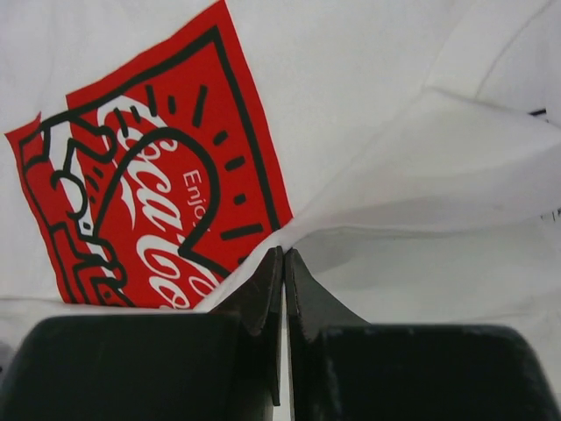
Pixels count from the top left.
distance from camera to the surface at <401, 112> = 17.0 cm
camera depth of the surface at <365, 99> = 17.5 cm
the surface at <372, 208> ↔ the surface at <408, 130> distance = 4.2 cm
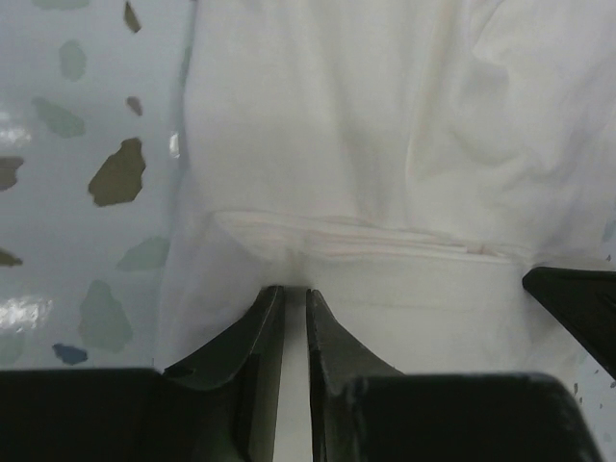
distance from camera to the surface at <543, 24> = 17.5 cm
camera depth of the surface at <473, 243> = 19.3 cm
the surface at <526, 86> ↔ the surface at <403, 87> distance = 7.8 cm
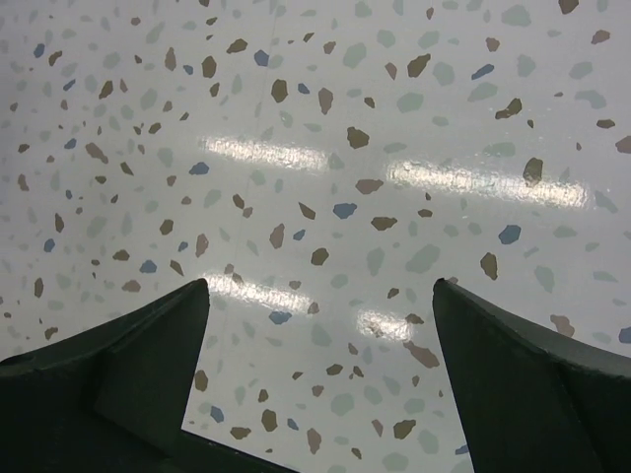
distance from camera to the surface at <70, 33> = 37.3 cm
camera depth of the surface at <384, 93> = 29.3 cm
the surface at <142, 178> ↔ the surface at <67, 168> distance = 9.0 cm
